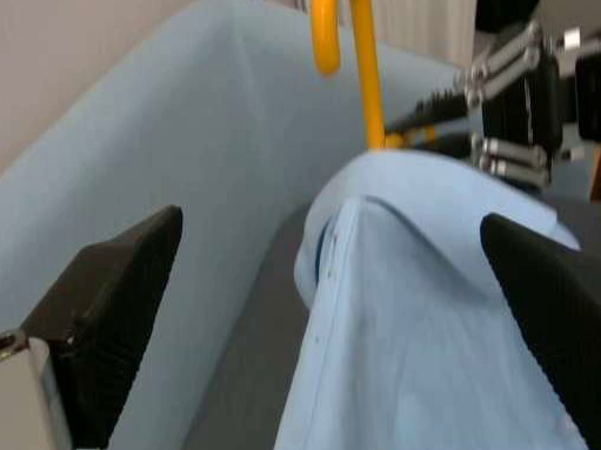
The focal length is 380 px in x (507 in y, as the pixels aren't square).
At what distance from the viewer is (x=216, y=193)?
677 millimetres

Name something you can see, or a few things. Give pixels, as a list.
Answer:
- hook [327,14]

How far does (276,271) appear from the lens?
0.759 meters

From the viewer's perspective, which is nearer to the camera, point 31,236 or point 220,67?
point 31,236

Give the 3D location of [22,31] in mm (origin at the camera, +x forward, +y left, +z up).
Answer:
(500, 368, 193)

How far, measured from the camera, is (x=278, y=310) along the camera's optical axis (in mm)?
705

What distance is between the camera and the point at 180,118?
23.67 inches

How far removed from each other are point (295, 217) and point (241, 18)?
1.034ft

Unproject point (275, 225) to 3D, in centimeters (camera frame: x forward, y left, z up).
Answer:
(82.3, 5.3, 0.0)

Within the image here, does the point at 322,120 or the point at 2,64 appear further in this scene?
the point at 322,120

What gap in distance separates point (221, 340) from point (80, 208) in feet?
1.038

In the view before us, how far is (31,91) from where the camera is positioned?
512 mm

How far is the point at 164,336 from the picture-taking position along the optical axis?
1.903ft

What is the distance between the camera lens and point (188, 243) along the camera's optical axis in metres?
0.623

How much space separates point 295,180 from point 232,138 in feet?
0.505

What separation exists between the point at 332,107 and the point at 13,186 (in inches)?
18.81

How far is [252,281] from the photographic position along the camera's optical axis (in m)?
0.771

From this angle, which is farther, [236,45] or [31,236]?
[236,45]
